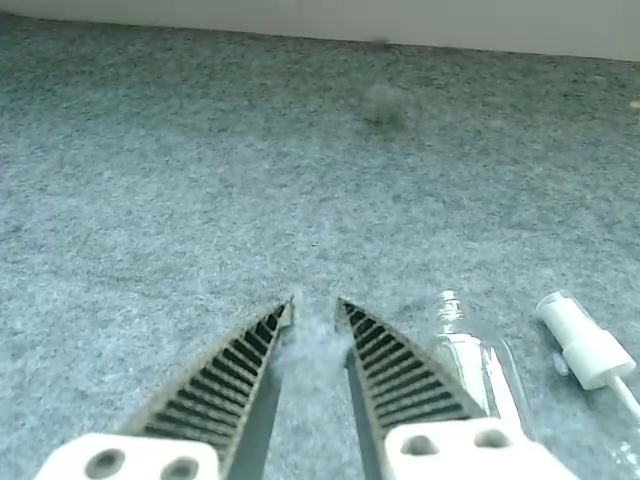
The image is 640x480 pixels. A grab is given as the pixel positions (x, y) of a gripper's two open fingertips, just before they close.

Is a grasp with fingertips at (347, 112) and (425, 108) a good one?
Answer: No

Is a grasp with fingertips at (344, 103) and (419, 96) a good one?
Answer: Yes

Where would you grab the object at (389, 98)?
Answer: [[352, 99], [410, 103]]

